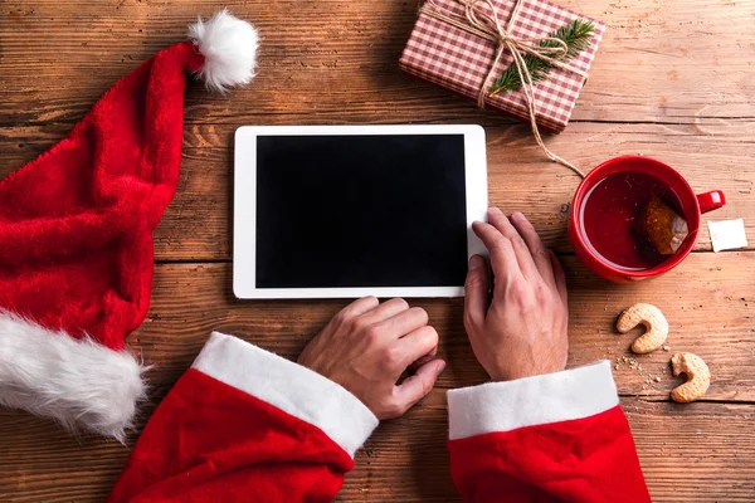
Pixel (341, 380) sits 806 millimetres from the camera.
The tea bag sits 778 millimetres from the camera.
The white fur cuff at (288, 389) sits 792 millimetres from the camera.
